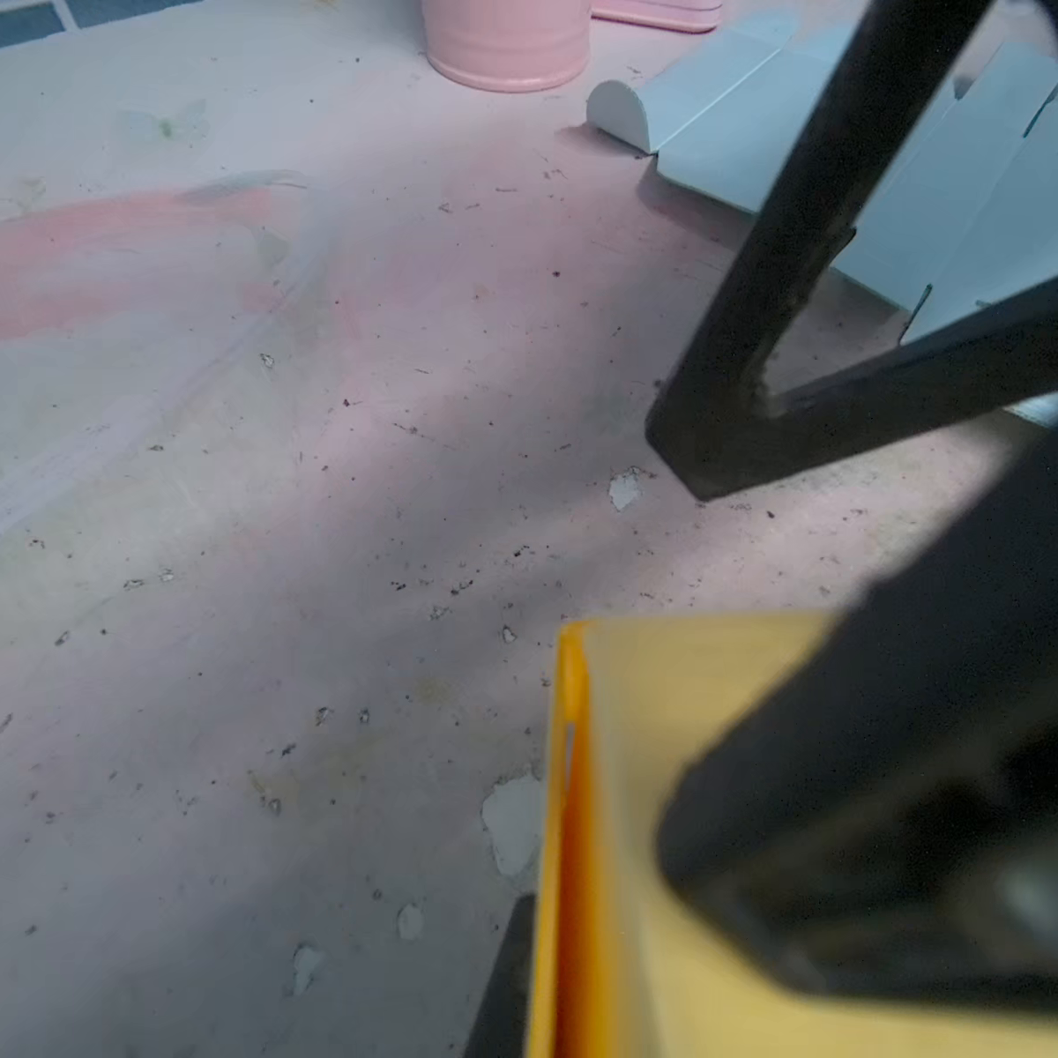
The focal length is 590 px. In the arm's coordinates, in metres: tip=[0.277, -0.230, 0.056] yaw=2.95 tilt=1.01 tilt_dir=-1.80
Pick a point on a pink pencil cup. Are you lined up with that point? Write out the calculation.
Pink pencil cup: at (508, 46)
Going straight down, the gripper lands at: (541, 936)
Error right in the picture ≈ -0.019 m
Error up in the picture ≈ 0.365 m
Picture right, in the arm's axes = (cos(yaw), sin(yaw)) = (cos(2.95), sin(2.95)) = (-0.982, 0.190)
Picture up, in the arm's axes = (-sin(yaw), cos(yaw)) = (-0.190, -0.982)
Move = error right × picture right + error up × picture up = -0.019 × (-0.982, 0.190) + 0.365 × (-0.190, -0.982) = (-0.051, -0.362) m
Goal = tip + move = (0.277, -0.230) + (-0.051, -0.362) = (0.226, -0.592) m
Distance to move = √((-0.051)² + (-0.362)²) = 0.366 m
Lined up (within 0.02 m)? 0.366 ≥ 0.02, so no
